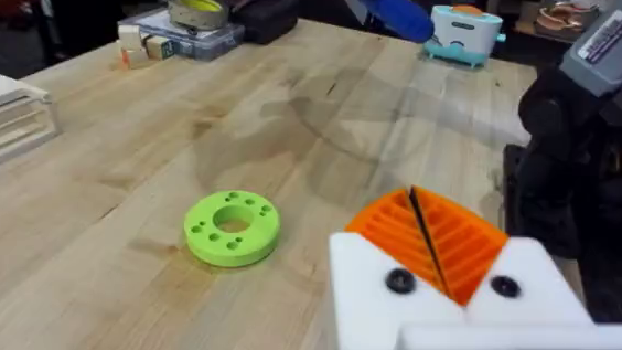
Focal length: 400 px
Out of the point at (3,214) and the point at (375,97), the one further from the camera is the point at (375,97).
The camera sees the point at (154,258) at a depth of 35.4 cm.
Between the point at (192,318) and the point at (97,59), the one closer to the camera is the point at (192,318).
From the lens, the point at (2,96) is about 45.3 cm away.
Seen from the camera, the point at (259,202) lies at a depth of 39.6 cm.
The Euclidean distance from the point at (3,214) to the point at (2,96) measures 15.4 cm.
